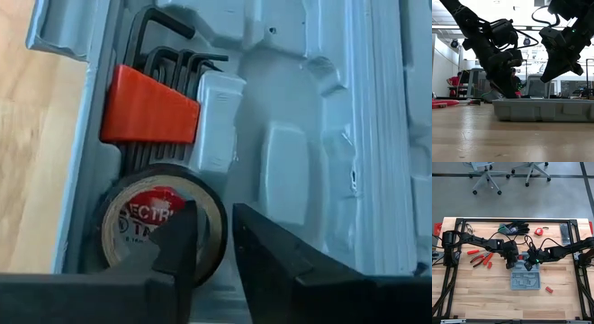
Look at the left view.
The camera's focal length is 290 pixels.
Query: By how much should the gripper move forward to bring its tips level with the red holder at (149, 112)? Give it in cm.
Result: 0.6
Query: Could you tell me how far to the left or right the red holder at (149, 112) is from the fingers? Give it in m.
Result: left by 0.023
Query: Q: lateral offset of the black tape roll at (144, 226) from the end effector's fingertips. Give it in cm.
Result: left by 2.4
